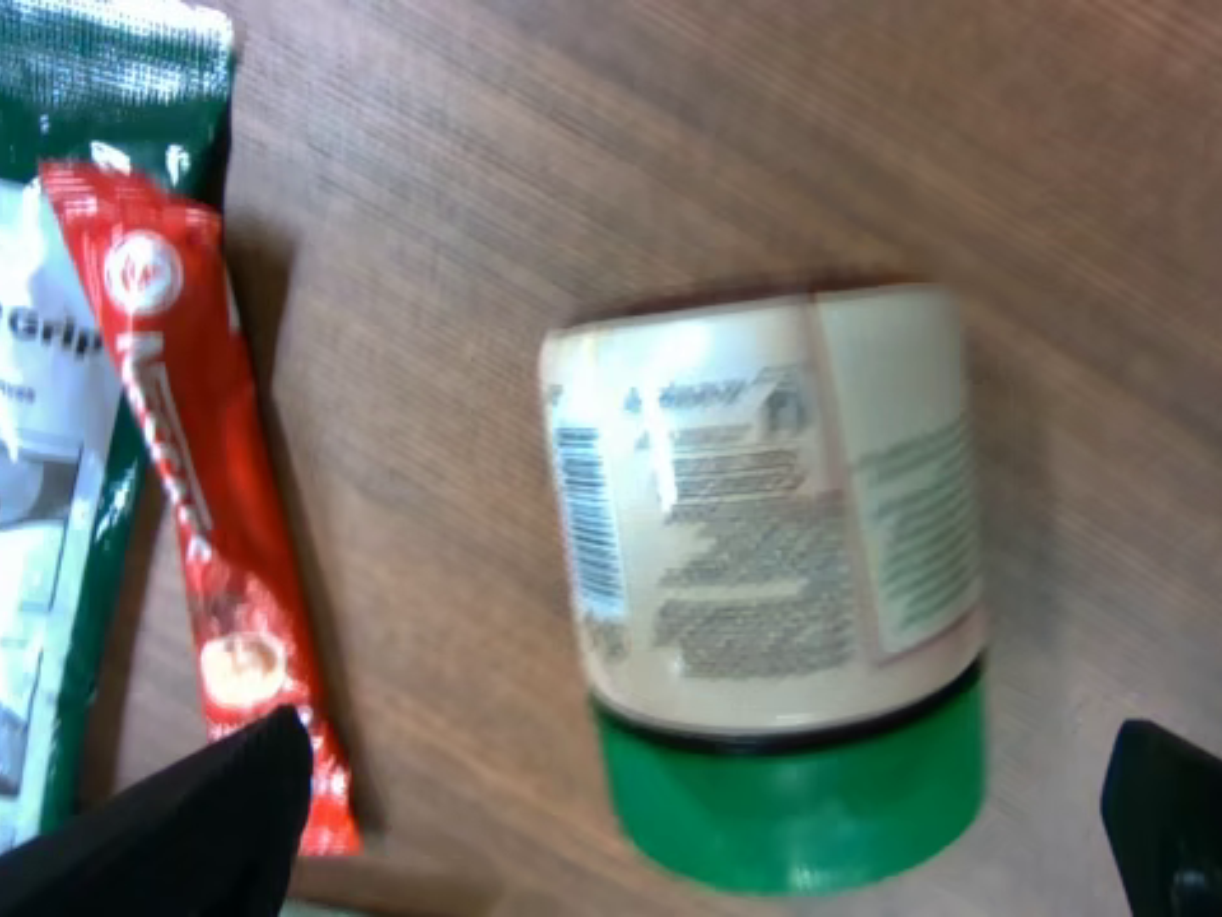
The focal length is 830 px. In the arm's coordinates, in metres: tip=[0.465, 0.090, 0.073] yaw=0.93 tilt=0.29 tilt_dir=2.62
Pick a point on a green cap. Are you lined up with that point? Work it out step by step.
Green cap: pixel (770, 824)
Spot straight below the gripper: (712, 684)
Offset right in the picture ≈ 0.009 m
Offset up in the picture ≈ -0.021 m
Picture right, in the arm's axes = (cos(yaw), sin(yaw)) = (cos(0.93), sin(0.93)) = (0.598, 0.802)
Picture up, in the arm's axes = (-sin(yaw), cos(yaw)) = (-0.802, 0.598)
Move = offset right × picture right + offset up × picture up = 0.009 × (0.598, 0.802) + (-0.021) × (-0.802, 0.598) = (0.022, -0.005) m
Target = tip + move = (0.465, 0.090) + (0.022, -0.005) = (0.487, 0.085) m
Distance to move = √(0.022² + (-0.005)²) = 0.023 m
Lined up (within 0.02 m)? 0.023 ≥ 0.02, so no
